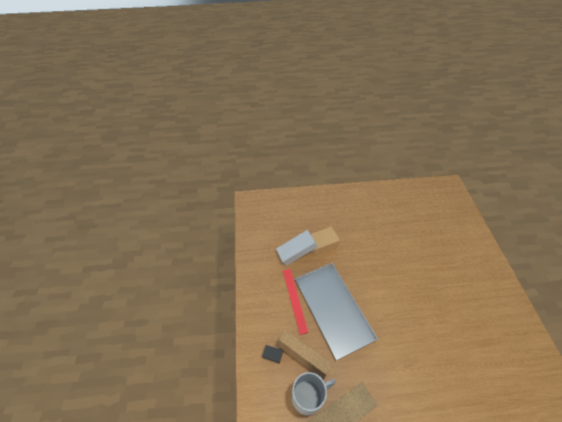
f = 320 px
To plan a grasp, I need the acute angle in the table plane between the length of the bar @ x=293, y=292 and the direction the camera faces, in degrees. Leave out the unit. 13
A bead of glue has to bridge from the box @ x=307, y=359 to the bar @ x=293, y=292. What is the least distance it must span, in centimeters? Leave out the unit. 3.2
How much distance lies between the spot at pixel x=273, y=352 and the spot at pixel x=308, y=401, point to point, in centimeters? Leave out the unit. 15.5
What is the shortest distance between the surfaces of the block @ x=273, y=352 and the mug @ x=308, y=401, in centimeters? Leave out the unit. 7.0
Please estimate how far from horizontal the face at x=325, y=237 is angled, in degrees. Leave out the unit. 1
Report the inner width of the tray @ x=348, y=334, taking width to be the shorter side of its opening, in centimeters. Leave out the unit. 13.5
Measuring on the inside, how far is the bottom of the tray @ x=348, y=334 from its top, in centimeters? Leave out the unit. 2.0
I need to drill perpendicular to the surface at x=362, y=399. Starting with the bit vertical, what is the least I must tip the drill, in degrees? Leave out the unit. 0
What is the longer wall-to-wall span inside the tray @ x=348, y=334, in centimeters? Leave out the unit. 26.8
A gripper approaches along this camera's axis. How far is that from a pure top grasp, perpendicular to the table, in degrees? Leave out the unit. 36
